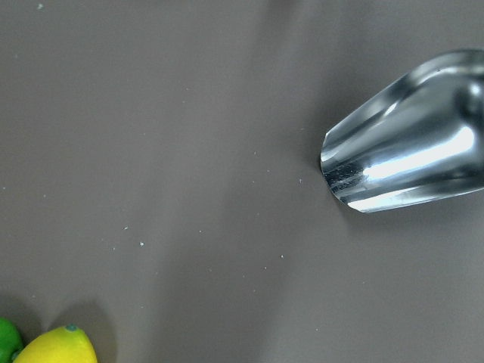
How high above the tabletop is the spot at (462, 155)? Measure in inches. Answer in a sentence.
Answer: Its height is 0.8 inches.
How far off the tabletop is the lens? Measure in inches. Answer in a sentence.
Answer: It's 11.4 inches up.
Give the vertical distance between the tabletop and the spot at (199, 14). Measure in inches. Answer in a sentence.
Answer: It's 0.0 inches up.
